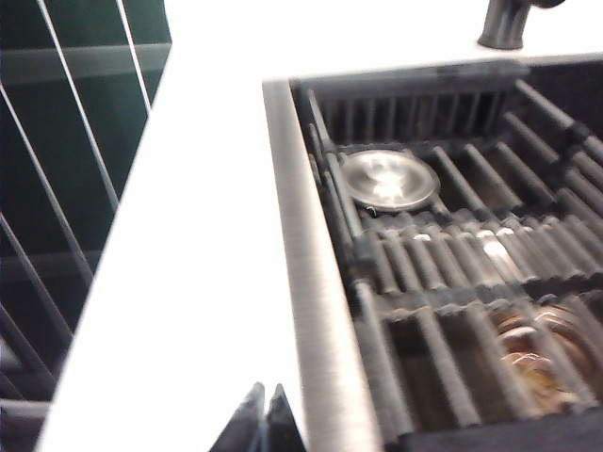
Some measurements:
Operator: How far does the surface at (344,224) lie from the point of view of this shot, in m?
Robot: Somewhere near 0.247 m.
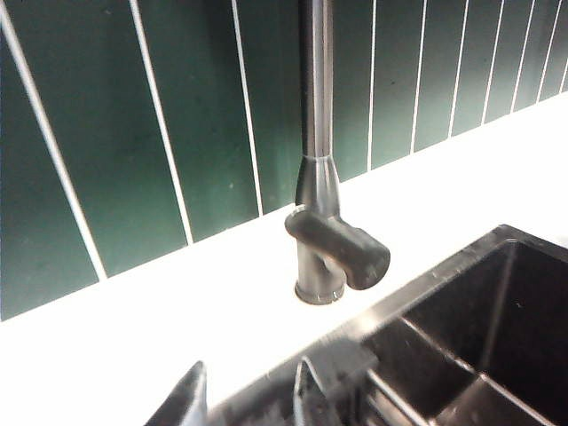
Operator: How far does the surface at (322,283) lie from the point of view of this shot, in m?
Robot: Somewhere near 0.365 m.
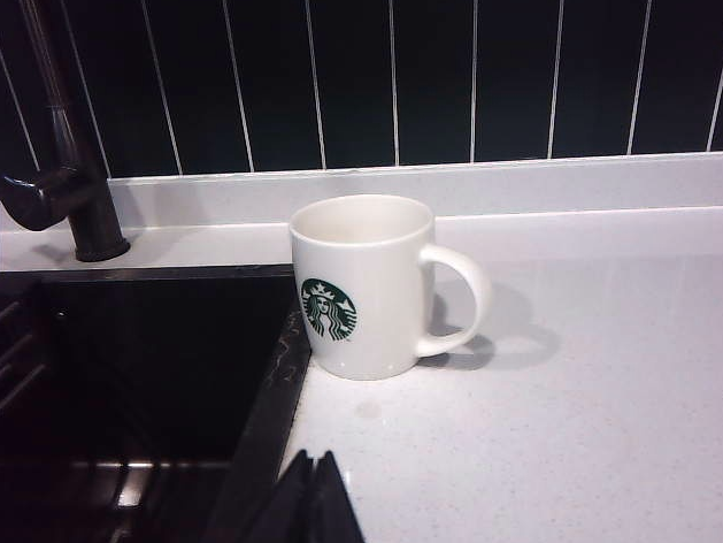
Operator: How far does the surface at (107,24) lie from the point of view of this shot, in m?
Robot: Somewhere near 0.511 m.
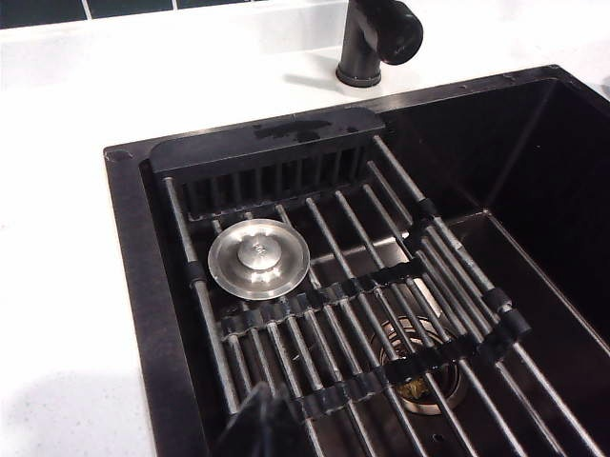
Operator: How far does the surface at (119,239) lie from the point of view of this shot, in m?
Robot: Somewhere near 0.301 m.
